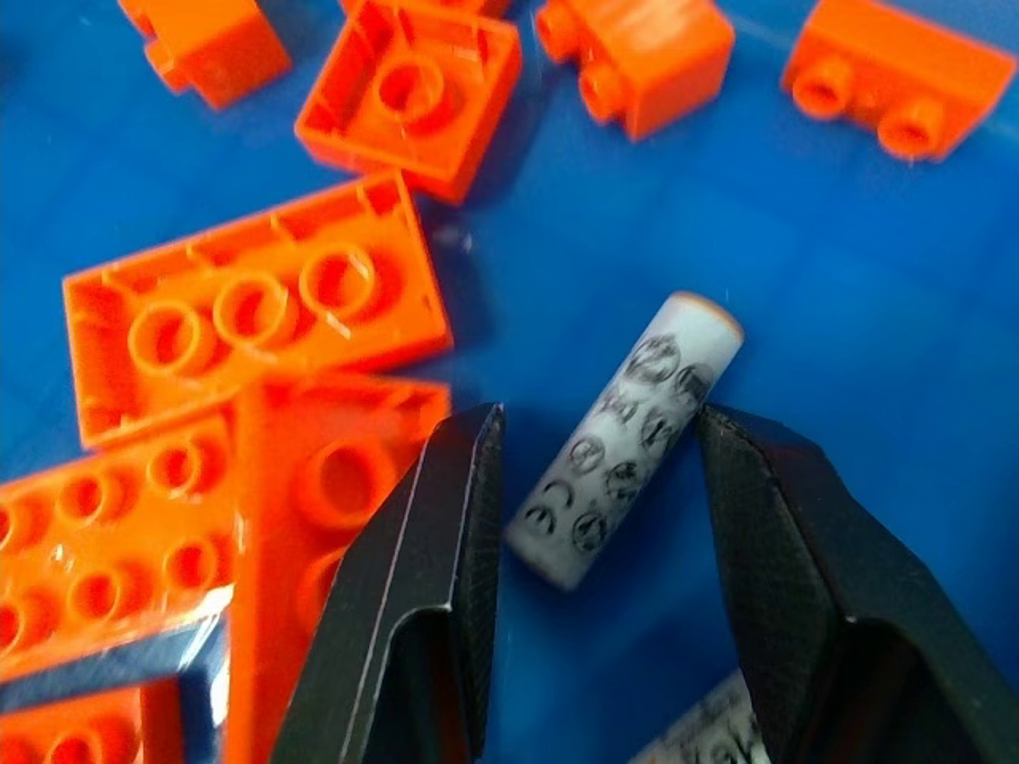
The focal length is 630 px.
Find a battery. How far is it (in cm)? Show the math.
Location: (629, 462)
Endpoints: (534, 568), (717, 304)
Size in the image = √((717 − 534)² + (568 − 304)²) = 321 px
Real size ≈ 5.2 cm
Distance = focal length × real size / size in the image = 630 × 5.2 / 321 = 10.2 cm
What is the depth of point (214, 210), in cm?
12.2
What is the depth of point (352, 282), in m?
0.107
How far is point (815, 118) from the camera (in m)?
0.117
